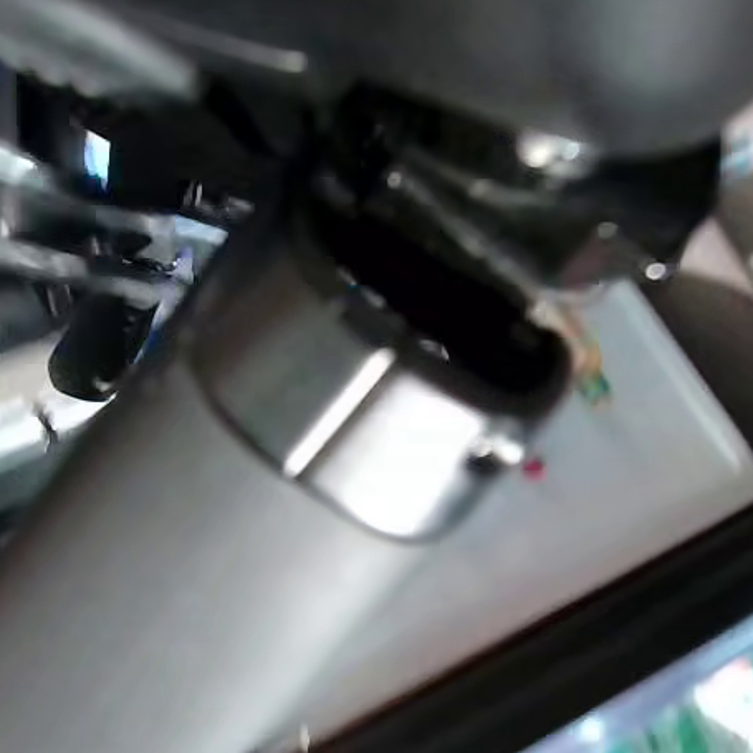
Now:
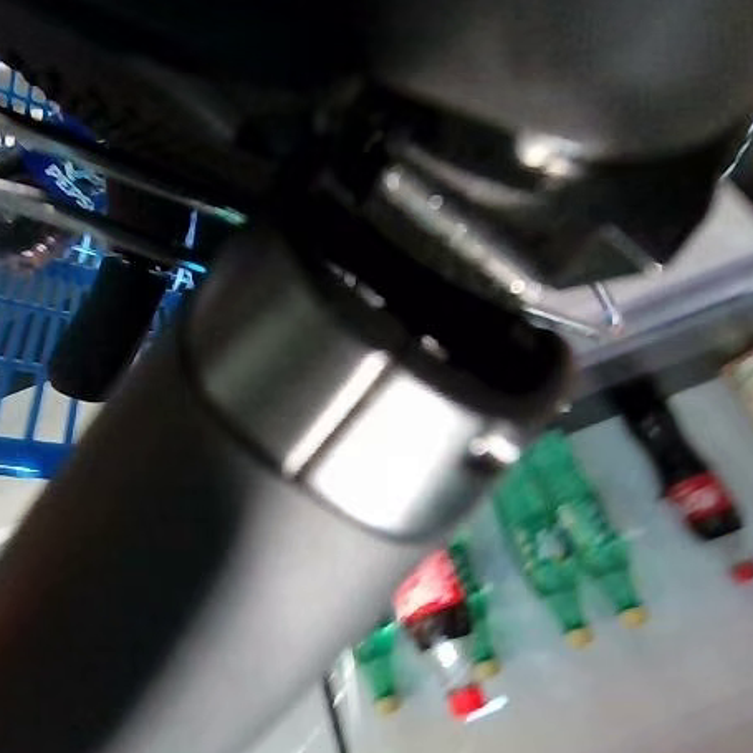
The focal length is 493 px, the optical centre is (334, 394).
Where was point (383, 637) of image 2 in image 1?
hidden
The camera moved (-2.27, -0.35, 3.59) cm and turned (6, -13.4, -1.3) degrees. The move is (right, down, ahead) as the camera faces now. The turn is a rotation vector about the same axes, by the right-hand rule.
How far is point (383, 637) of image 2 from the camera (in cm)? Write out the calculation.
In image 1: hidden, so can't triangulate
Depth ≈ 57.0 cm
